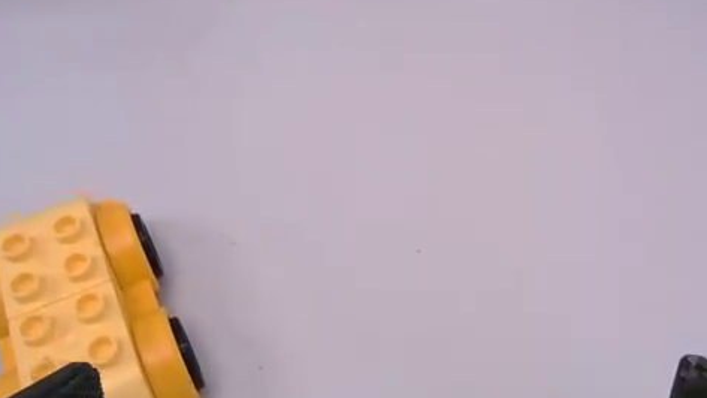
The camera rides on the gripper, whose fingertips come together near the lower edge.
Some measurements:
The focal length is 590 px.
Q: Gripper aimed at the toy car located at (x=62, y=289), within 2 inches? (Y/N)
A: N
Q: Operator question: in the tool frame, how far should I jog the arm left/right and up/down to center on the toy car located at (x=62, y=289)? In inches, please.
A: left: 4.1 inches and down: 1.6 inches
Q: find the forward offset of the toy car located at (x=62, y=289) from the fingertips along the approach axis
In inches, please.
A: 3.2 inches
